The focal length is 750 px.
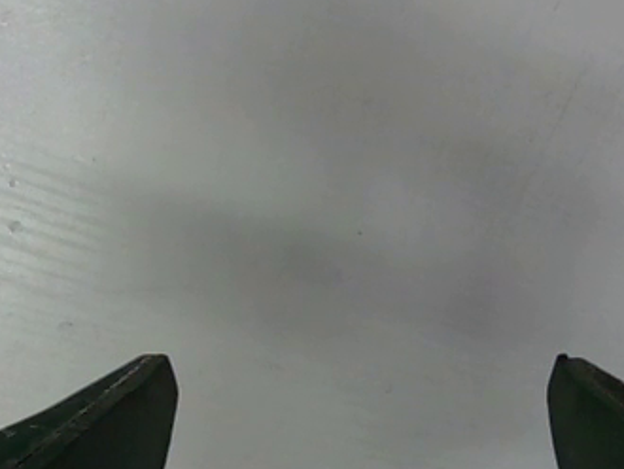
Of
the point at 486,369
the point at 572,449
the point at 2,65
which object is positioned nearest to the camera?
the point at 572,449

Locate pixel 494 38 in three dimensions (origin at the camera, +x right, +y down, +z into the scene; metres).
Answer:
(0.049, -0.052, 0.199)

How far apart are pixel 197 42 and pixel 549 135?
0.329ft

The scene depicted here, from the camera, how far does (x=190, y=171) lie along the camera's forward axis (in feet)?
0.64

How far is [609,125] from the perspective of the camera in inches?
8.38

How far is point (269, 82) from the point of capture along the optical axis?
0.632 feet

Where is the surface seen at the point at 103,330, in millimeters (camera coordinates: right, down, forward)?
(-56, 26, 205)

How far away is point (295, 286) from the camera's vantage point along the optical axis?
0.21 m

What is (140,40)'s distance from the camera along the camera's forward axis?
18.4 cm

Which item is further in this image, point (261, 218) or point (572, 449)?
point (261, 218)

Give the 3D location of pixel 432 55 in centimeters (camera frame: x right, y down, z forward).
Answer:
(3.2, -4.7, 19.8)

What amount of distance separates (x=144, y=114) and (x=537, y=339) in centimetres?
13.6

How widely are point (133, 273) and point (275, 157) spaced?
0.05 meters

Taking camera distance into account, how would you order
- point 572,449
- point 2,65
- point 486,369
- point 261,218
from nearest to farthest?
point 572,449 < point 2,65 < point 261,218 < point 486,369

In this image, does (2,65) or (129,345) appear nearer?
(2,65)

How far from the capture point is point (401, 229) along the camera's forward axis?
21.1cm

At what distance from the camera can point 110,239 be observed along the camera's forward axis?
19.7 cm

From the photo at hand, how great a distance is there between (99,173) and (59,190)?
0.035ft

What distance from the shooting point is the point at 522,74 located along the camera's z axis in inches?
8.02

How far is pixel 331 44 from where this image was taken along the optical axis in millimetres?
193

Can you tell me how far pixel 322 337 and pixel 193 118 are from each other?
2.85 inches

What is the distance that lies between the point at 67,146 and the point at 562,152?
0.443 ft

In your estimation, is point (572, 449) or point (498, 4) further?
point (498, 4)
